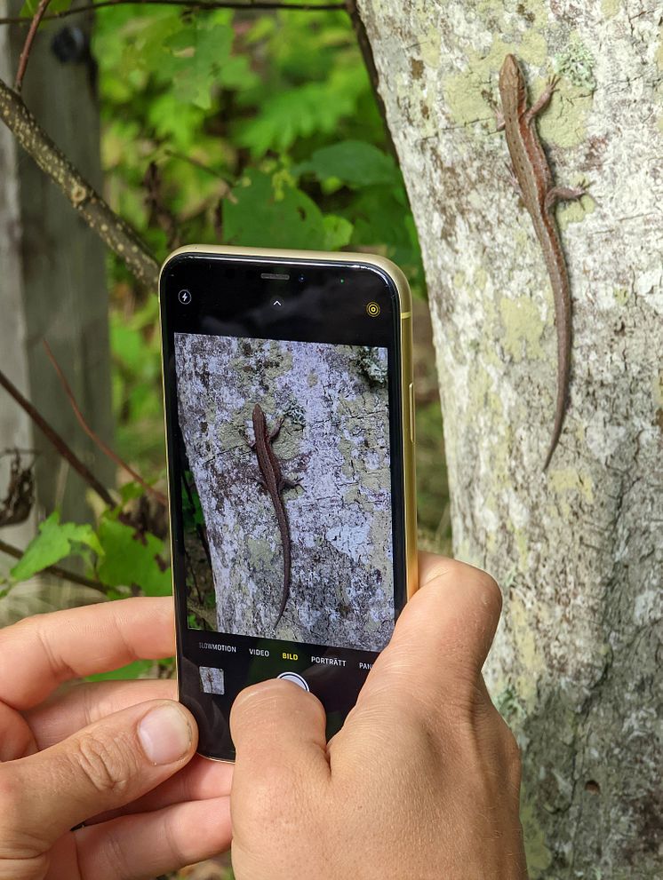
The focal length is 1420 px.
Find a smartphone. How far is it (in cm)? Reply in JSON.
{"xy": [287, 472], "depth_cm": 44.0}
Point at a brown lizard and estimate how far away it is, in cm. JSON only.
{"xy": [540, 211], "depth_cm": 44.8}
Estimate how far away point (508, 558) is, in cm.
51.9
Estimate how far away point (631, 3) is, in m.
0.430
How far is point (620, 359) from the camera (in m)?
0.462
